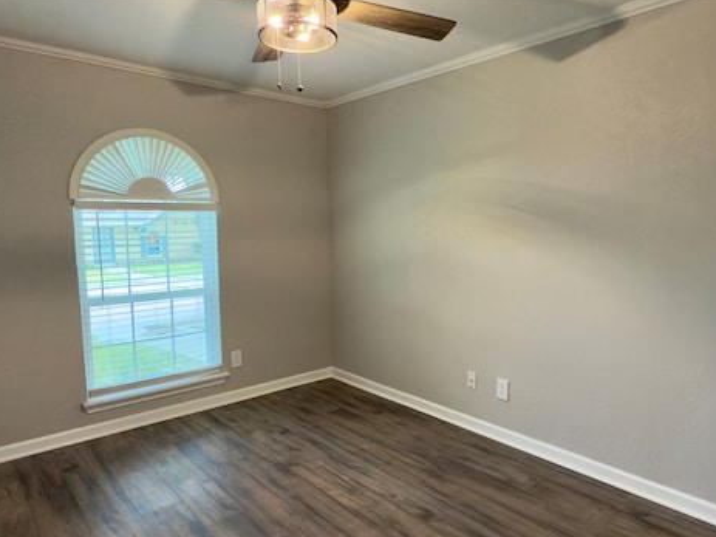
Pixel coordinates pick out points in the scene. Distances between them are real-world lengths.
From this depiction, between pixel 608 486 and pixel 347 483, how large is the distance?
1368mm

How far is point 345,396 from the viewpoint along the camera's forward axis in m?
3.90

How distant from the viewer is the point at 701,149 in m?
2.09

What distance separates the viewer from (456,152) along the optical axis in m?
3.17

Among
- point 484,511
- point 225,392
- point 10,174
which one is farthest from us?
point 225,392

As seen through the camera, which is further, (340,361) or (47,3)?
(340,361)

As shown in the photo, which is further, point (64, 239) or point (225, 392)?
point (225, 392)

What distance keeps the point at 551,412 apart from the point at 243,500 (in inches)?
68.5

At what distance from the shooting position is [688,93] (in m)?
2.11

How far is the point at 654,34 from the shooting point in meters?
2.20

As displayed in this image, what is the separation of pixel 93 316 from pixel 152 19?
1838 mm

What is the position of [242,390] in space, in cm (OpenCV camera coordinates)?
(-90, 96, 389)

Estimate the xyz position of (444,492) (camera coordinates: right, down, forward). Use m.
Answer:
(0.45, 1.15, 2.48)

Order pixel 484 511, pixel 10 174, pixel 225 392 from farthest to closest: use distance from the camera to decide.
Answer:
pixel 225 392 > pixel 10 174 > pixel 484 511

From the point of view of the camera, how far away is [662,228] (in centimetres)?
224

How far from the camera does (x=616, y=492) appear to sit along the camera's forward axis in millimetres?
2399

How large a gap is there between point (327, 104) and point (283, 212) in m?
1.01

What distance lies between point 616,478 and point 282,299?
8.81 ft

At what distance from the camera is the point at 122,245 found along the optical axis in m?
3.32

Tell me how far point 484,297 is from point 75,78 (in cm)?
285

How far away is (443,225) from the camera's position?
3309 mm

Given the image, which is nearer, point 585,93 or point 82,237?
point 585,93

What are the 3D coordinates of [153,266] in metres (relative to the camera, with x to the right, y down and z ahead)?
(-1.40, -0.01, 3.47)
